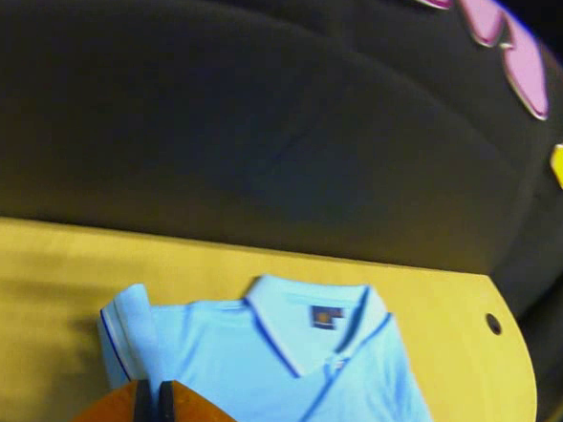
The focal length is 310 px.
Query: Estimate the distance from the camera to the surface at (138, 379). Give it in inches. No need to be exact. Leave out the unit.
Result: 5
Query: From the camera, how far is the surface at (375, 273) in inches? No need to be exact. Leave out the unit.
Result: 16
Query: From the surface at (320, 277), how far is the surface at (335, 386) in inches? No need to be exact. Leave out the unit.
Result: 6
